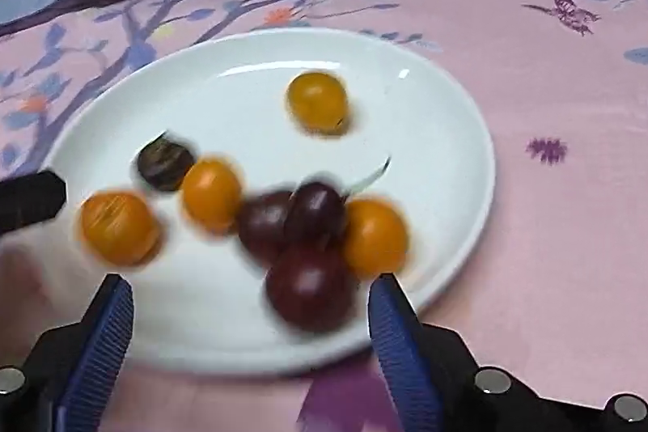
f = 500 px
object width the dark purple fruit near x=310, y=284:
35 millimeters
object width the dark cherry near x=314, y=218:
24 millimeters
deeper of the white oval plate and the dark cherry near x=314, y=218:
the white oval plate
